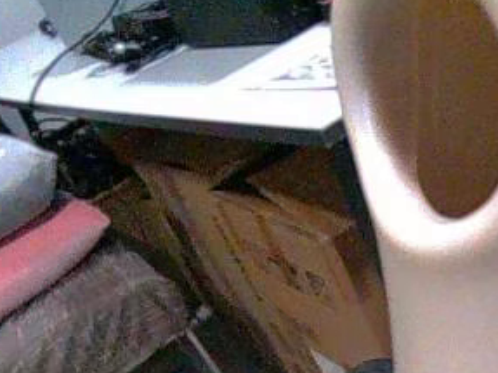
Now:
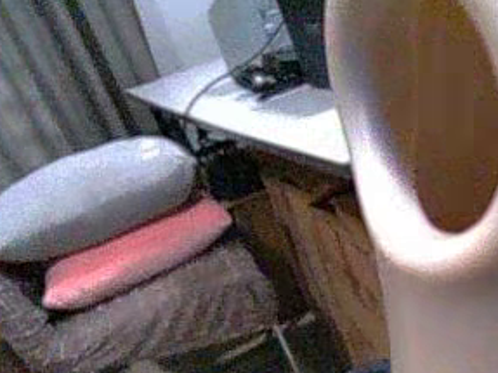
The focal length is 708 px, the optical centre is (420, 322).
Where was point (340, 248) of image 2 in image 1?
[265, 234]
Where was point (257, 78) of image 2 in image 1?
[117, 46]
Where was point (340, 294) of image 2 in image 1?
[263, 284]
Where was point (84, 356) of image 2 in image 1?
out of view
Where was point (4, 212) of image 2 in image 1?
out of view
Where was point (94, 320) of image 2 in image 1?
out of view
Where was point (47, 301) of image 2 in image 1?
out of view
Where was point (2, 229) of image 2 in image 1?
out of view
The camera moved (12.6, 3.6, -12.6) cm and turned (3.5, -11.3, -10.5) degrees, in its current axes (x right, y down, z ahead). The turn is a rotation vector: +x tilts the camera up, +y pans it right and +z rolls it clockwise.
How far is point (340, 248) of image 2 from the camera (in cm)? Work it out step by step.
Same point in image 1: (265, 234)
Lens distortion: small
With the camera's turn undone = (265, 234) rotated by (-3.5, 11.3, 10.5) degrees = (421, 266)
Shift in x = 421 - 340 = 81 px
Pixels from centre = 421 - 420 = 1 px
Depth = (focal length × move right - pixels from centre × move ahead) / shift = (708 × 12.6 - 1 × (-12.6)) / 81 = (8920.8 - (-12.6)) / 81 = 8933.4 / 81 = 110.3 cm
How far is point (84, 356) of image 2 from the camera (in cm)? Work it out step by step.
Same point in image 1: out of view, so can't triangulate
Depth by eye ≈ 127.6 cm
